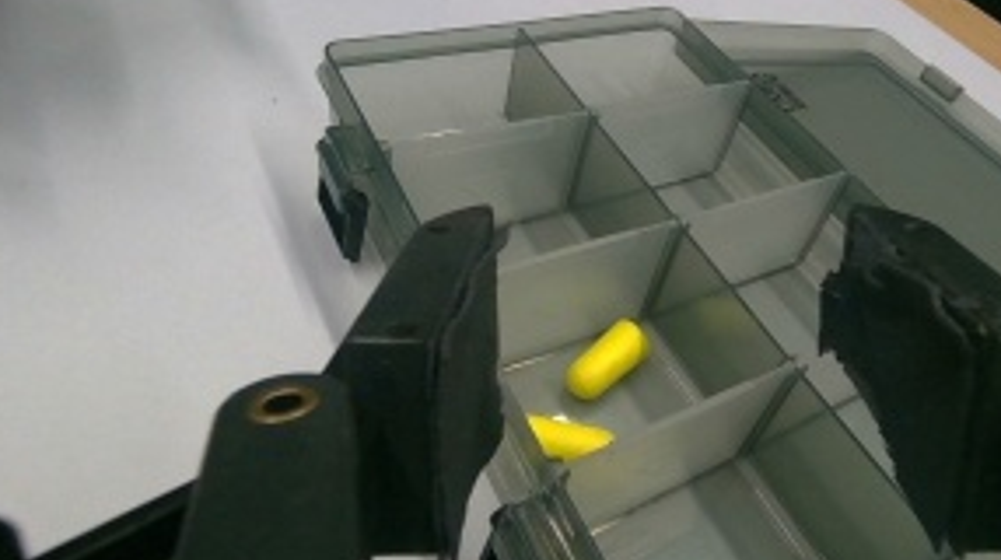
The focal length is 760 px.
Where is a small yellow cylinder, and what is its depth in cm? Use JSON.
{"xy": [607, 362], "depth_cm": 19.7}
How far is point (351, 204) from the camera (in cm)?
20.1
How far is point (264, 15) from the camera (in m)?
0.300
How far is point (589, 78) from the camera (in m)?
0.277
